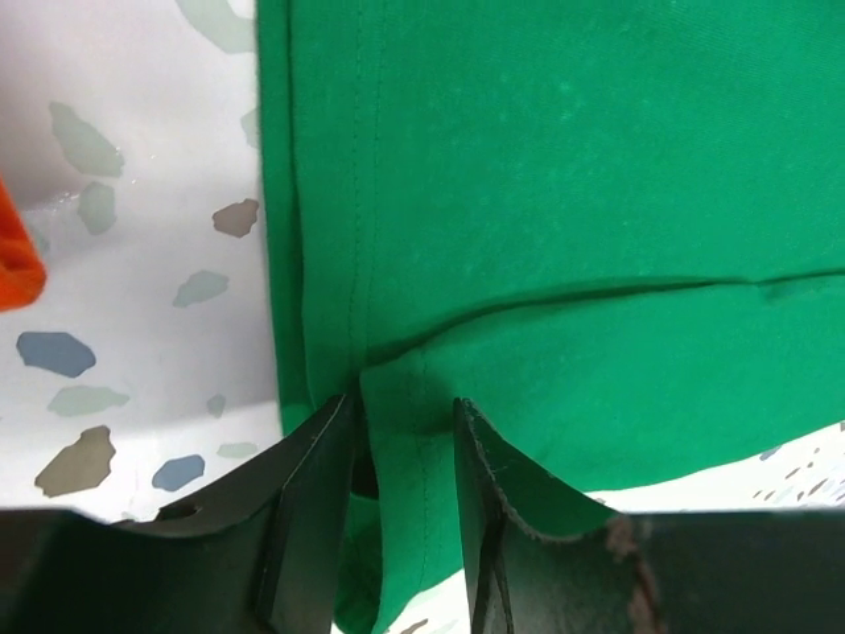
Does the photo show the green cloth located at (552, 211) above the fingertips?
Yes

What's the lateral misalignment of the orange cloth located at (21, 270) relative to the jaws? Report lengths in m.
Left by 0.056 m

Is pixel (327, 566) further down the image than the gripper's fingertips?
Yes

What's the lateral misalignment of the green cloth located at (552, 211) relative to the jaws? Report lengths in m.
Right by 0.044 m

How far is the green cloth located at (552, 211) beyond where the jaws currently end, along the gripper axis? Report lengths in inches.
Roughly 1.7 in

